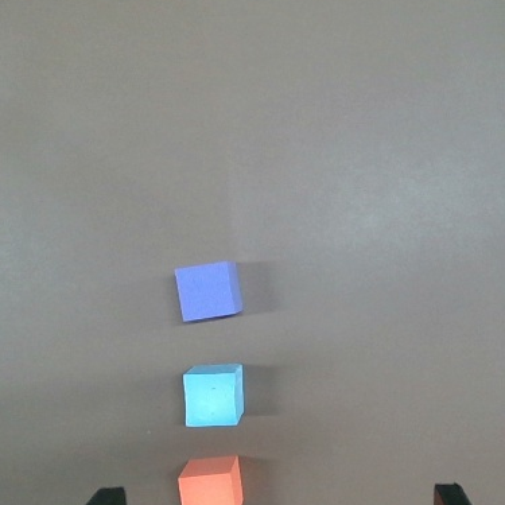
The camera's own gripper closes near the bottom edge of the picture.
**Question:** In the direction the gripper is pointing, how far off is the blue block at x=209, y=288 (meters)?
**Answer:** 0.427 meters.

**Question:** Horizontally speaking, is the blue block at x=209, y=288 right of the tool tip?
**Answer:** No.

